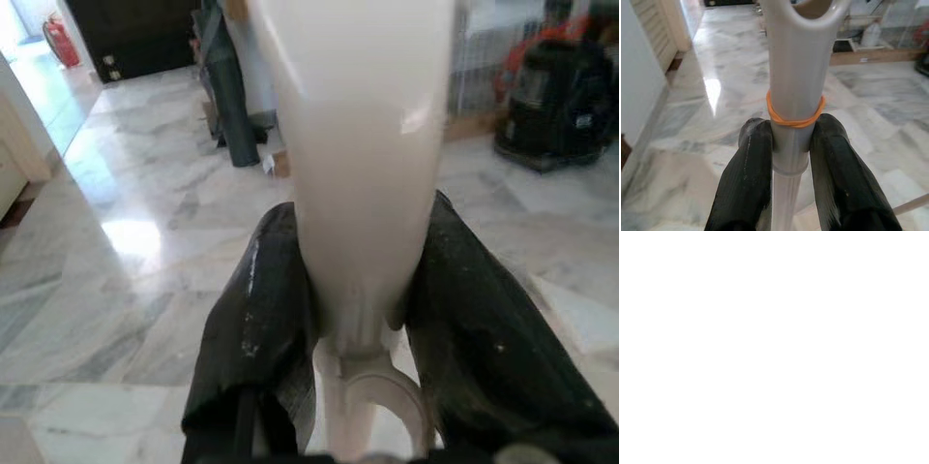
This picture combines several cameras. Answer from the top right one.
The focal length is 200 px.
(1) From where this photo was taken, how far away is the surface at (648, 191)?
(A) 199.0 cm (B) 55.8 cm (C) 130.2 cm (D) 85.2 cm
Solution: (D)
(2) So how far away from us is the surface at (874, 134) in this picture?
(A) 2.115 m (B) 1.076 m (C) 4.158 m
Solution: (B)
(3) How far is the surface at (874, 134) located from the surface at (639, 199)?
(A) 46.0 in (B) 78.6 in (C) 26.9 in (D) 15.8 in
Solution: (A)
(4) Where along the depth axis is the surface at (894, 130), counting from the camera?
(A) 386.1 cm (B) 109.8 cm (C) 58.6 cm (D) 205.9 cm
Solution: (B)
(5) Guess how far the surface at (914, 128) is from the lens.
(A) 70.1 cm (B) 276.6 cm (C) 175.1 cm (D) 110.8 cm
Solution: (D)
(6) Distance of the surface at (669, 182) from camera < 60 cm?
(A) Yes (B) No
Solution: (B)
